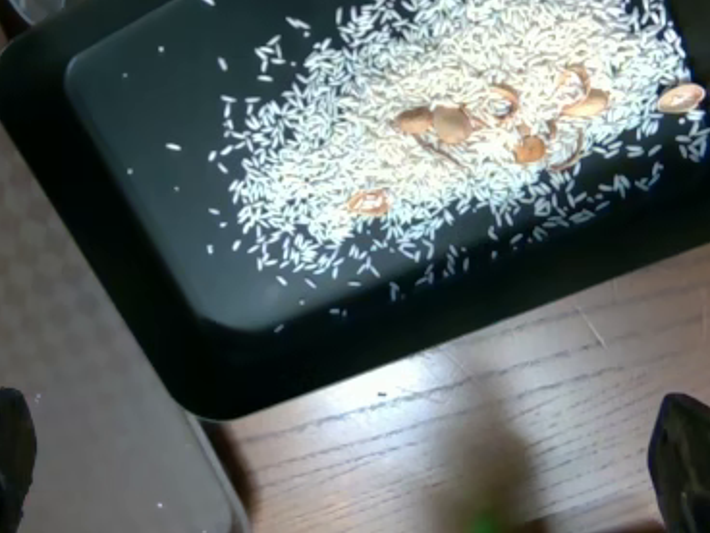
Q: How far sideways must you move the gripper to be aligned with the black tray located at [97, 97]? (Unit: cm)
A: Left 10.9 cm
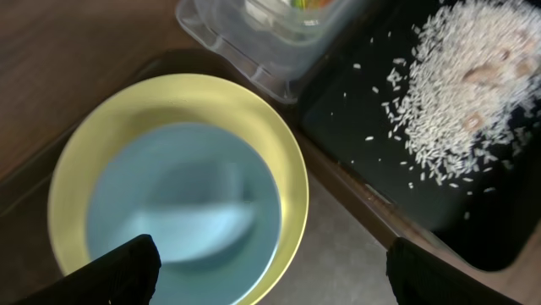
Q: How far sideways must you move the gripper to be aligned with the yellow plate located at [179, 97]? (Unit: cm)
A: Left 7.5 cm
